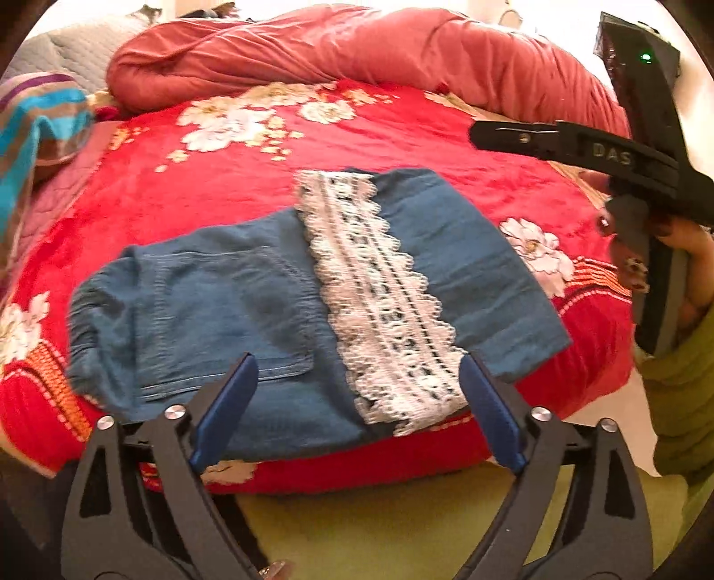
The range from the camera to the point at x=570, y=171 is 42.8 cm.
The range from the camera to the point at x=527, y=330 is 16.9 cm.
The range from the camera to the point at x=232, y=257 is 18.5 cm.
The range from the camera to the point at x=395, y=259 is 19.2 cm.
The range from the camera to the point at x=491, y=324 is 17.6 cm.
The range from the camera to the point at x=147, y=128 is 39.7 cm.
